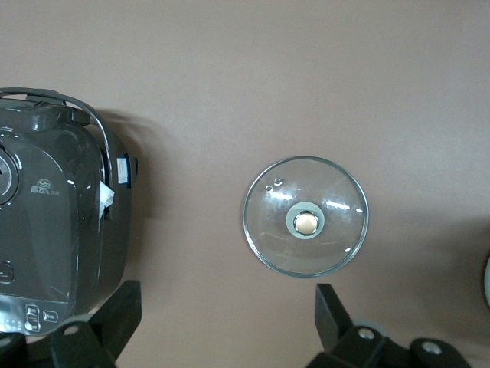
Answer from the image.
Hey, how wide's the lid?
Around 24.2 centimeters across.
Of the lid and the cooker, which has the smaller depth?
The cooker is nearer.
